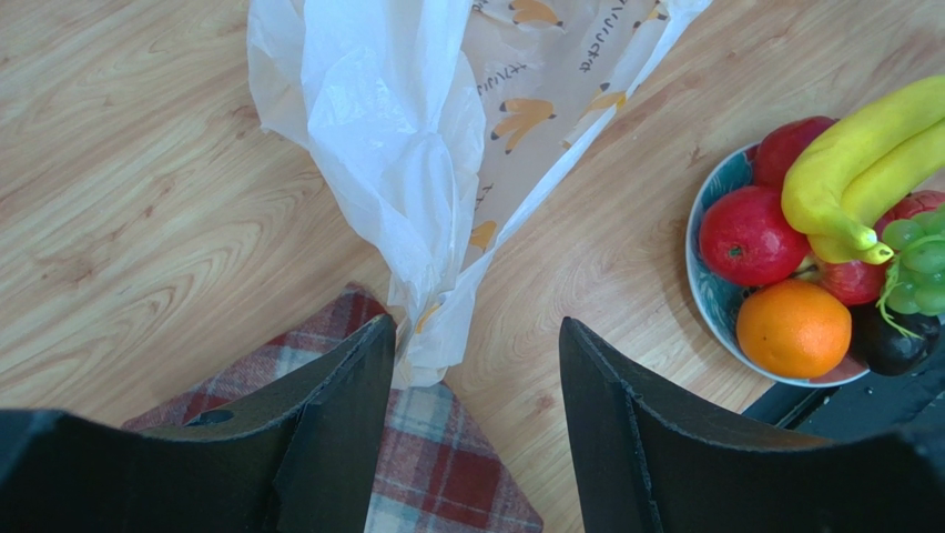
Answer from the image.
Left/right offset of the red fruit located at (752, 249) with respect to the end effector?
Right 0.200 metres.
How far to the left or right of where the gripper is pointing is the apple located at (851, 280)?
Right 0.279 metres.
Along the approach vector, what's the offset from the TCP to the red fruit located at (752, 249)?
0.157 metres.
